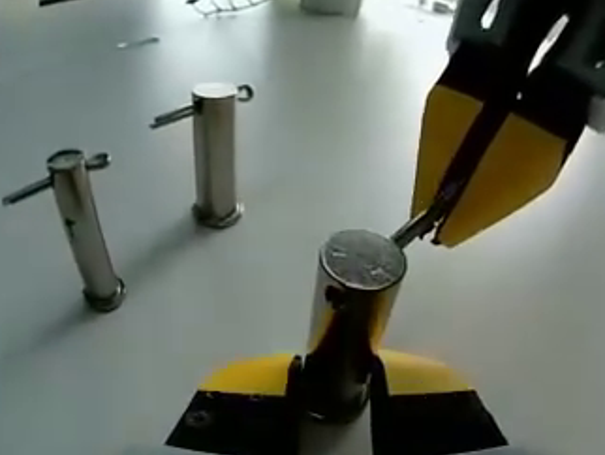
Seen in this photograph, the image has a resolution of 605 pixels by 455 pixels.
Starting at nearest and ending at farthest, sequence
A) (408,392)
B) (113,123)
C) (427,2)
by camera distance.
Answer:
1. (408,392)
2. (113,123)
3. (427,2)

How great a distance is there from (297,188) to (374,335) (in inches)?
5.48

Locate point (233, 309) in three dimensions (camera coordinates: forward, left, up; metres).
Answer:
(0.154, 0.027, -0.032)

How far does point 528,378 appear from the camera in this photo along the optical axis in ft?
0.439

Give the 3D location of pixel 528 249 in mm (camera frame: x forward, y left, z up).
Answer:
(198, -126, -15)

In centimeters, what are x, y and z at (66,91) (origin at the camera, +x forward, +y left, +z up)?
(30.6, 22.0, 11.8)

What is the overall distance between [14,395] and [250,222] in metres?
0.135

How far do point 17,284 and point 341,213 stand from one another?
164mm

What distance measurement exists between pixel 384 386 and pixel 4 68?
1.679 feet

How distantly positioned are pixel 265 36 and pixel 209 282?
0.448 metres

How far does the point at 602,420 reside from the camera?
114 millimetres

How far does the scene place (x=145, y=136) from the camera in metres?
0.253

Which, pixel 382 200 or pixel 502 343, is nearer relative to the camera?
pixel 502 343

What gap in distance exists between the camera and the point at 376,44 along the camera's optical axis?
54.0 centimetres

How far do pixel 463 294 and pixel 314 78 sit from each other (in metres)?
0.282

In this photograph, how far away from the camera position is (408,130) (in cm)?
30.1

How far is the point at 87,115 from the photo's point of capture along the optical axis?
10.65 inches

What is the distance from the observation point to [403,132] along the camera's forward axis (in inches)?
11.71

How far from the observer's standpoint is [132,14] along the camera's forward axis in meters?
0.601

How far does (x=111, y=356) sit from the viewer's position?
0.128 meters

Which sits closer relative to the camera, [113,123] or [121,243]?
[121,243]

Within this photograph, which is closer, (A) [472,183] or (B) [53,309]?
(A) [472,183]

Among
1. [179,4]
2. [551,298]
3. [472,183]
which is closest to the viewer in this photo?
[472,183]
